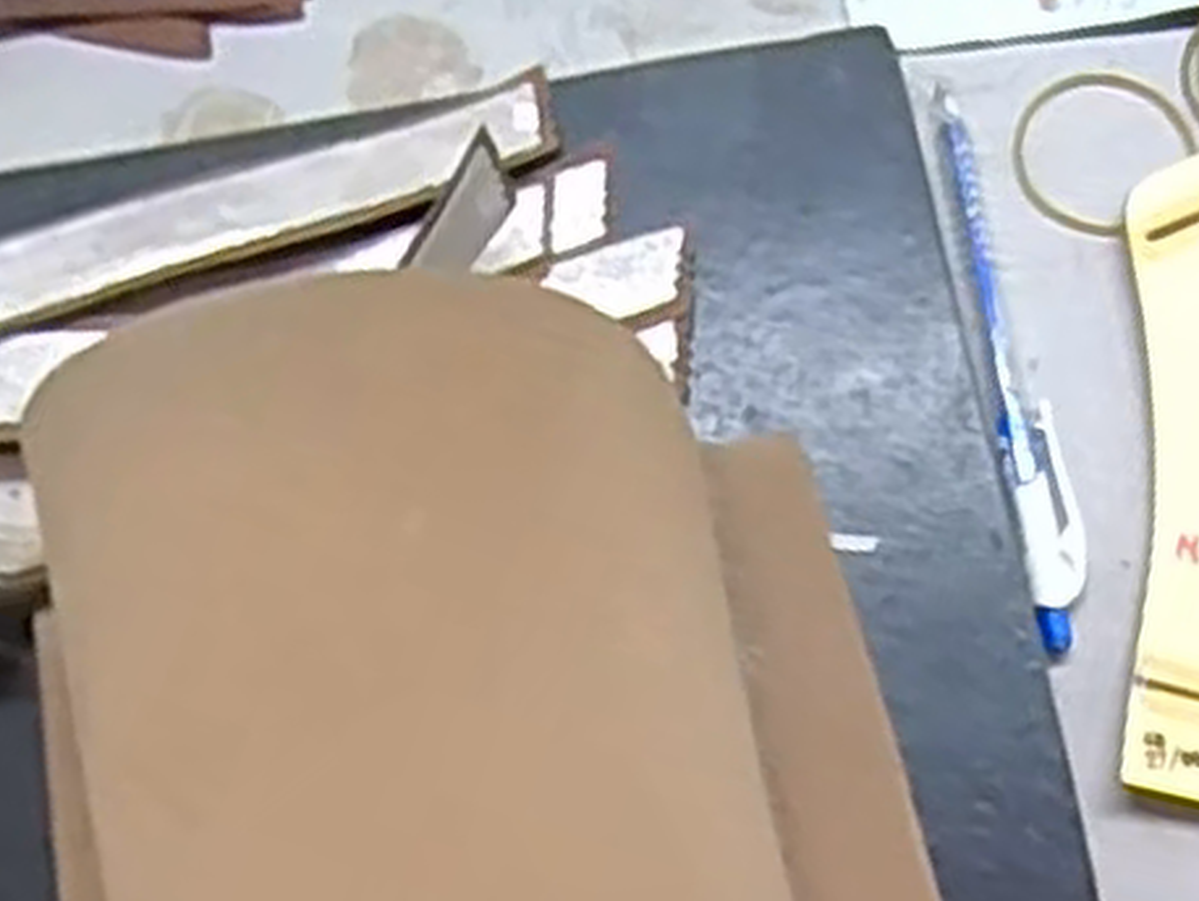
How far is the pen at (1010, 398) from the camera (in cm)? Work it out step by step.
Opposite edges: (938, 90), (1071, 643)
Physical size parallel to the image plane ≈ 12.9 cm
Size in the image = sqrt((1071 - 938)^2 + (643 - 90)^2) = 569 px
Focal length ≈ 1720 px
Depth = focal length * physical size / size in the image = 1720 * 12.9 / 569 = 39.0 cm
